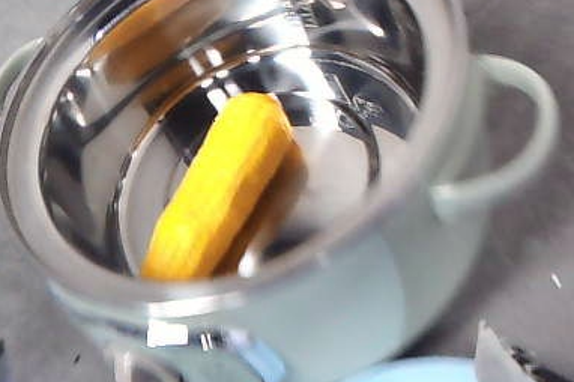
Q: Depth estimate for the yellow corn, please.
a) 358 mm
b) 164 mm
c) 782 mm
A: a
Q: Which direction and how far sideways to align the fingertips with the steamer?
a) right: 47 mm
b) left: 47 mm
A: a
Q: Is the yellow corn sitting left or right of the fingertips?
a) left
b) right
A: a
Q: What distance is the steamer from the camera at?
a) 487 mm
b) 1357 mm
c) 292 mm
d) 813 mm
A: c
